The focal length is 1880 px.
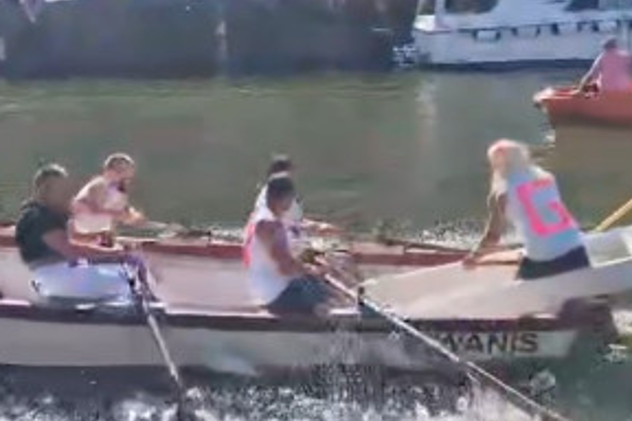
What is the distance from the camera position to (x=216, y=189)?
919 inches

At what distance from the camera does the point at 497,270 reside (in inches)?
584

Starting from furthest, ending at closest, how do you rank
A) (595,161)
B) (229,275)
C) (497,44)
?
(497,44) > (595,161) > (229,275)

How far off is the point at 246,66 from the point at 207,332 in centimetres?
2372

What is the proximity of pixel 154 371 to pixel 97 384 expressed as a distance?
1.46 ft

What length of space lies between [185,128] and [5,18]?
837cm

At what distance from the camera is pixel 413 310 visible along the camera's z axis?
14.8 metres

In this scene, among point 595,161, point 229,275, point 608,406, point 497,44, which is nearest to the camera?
point 608,406

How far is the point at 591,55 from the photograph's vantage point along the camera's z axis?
1423 inches

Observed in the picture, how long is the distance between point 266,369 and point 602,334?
2.54 m

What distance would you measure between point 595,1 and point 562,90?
852 centimetres

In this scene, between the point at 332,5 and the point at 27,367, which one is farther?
the point at 332,5

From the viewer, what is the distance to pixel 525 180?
13948mm

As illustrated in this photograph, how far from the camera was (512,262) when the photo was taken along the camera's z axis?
14.8 m

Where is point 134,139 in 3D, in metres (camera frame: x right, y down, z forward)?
(-2.68, -1.06, 28.18)

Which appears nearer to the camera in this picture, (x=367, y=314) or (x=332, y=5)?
(x=367, y=314)

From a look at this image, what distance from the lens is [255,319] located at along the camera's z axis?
1394 centimetres

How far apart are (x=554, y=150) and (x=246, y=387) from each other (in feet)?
41.9

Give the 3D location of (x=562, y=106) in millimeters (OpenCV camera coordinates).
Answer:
(3631, -1533, 27480)

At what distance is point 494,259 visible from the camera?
14895 mm

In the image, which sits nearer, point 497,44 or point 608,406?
point 608,406

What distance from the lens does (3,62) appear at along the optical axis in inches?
1431

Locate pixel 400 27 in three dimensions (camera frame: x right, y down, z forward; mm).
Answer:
(1718, -3737, 38218)
